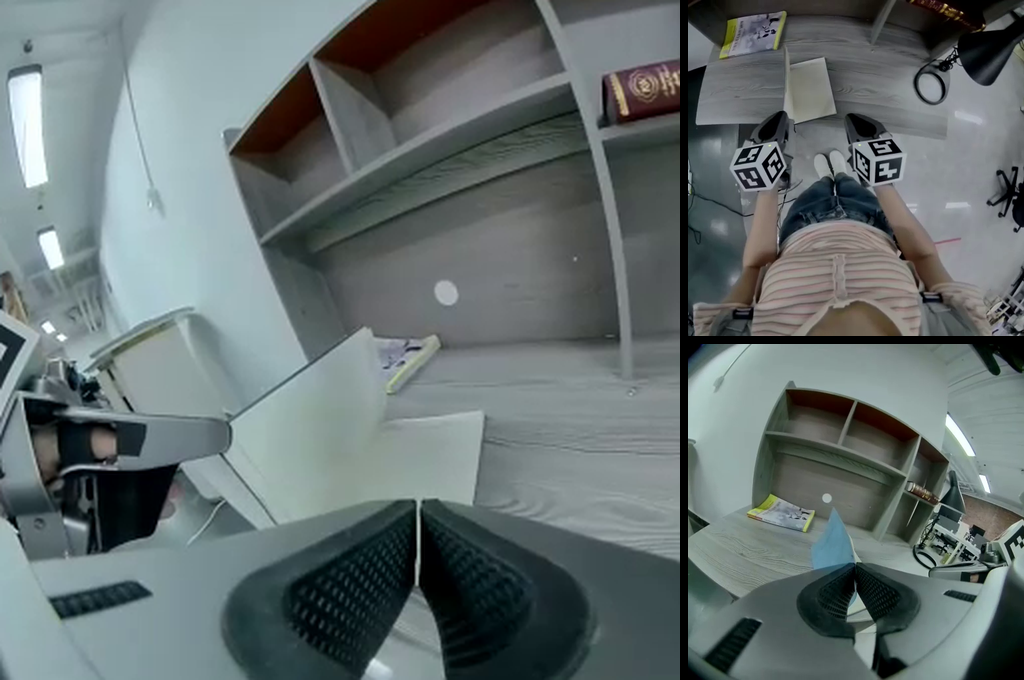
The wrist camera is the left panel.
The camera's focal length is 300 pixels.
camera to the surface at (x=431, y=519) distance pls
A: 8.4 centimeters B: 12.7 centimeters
A: 8.4 centimeters
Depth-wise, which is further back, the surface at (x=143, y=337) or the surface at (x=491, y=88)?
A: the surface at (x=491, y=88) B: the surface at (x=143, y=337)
B: the surface at (x=143, y=337)
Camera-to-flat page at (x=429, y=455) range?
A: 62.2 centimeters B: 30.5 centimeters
B: 30.5 centimeters
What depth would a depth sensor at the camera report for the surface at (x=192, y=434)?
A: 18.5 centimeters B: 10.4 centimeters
A: 18.5 centimeters
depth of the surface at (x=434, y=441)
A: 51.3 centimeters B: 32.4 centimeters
B: 32.4 centimeters
